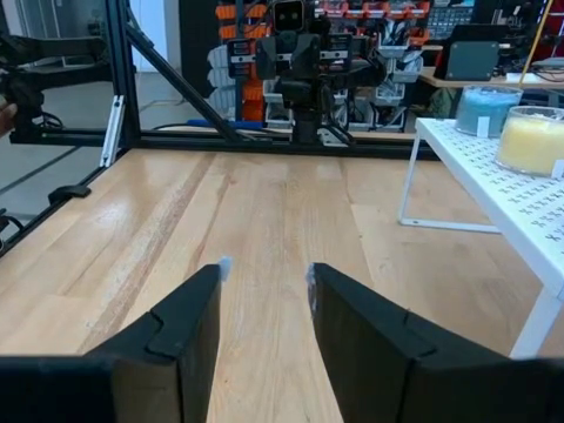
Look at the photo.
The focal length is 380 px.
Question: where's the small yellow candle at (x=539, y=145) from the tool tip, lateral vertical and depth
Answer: 21.7 centimeters right, 0.7 centimeters up and 18.0 centimeters forward in the gripper frame.

